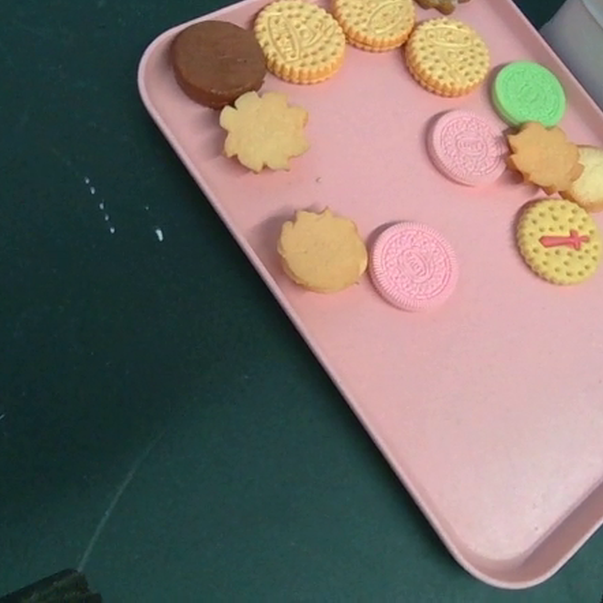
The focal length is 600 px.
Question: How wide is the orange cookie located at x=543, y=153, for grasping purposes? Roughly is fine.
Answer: ~4 centimeters

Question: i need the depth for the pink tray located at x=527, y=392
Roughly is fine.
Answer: ~29 centimeters

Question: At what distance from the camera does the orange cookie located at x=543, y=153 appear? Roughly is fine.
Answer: ~32 centimeters

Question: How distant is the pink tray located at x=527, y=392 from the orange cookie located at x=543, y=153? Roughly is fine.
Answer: ~13 centimeters

